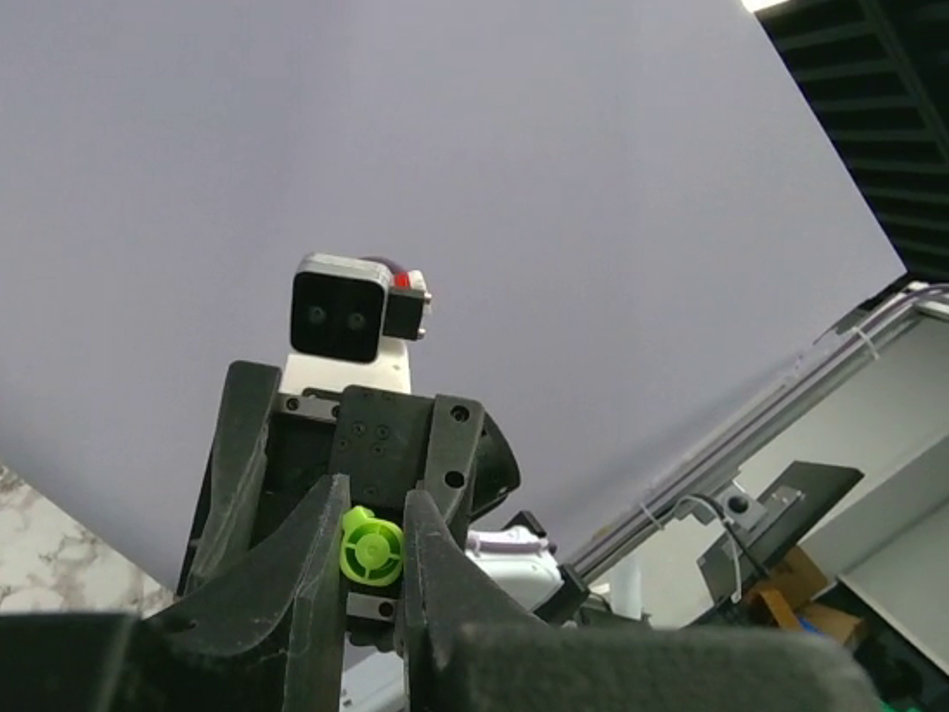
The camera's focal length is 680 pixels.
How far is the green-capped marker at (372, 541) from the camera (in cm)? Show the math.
Actual span ~ 1.3 cm
Edges: (369, 584), (375, 517)
Apparent span = sqrt((375 - 369)**2 + (584 - 517)**2) = 67 px
Distance from the camera = focal length * actual span / apparent span = 680 * 1.3 / 67 = 13.2 cm
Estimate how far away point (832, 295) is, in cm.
81.4
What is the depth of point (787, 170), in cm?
75.9
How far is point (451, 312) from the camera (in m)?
0.798
